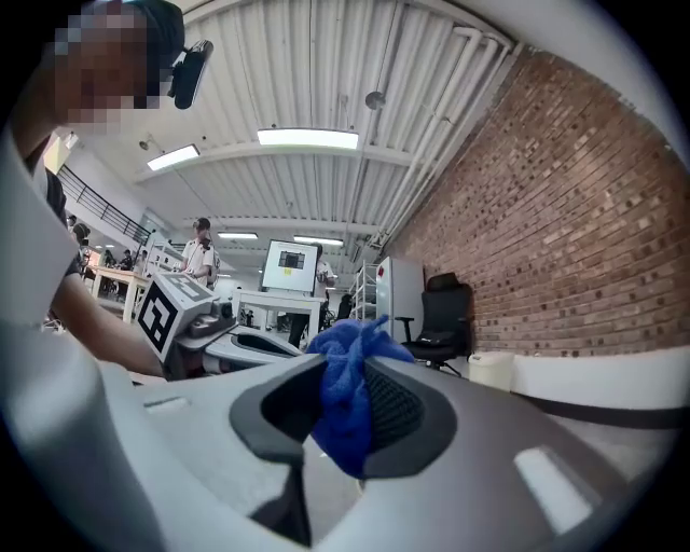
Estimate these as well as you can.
Tell me the distance from the viewpoint to point (465, 370). I need it in cm.
116 cm
How far is point (254, 137) from where the picture was taken? I need it in cm.
167 cm
So how far away from us is point (377, 150) in this picture? I need it in cm.
185 cm
Can you measure point (344, 228) to point (377, 150)? I need it in cm.
195 cm
Point (314, 265) and point (344, 228): which one is nearer to the camera?
point (314, 265)
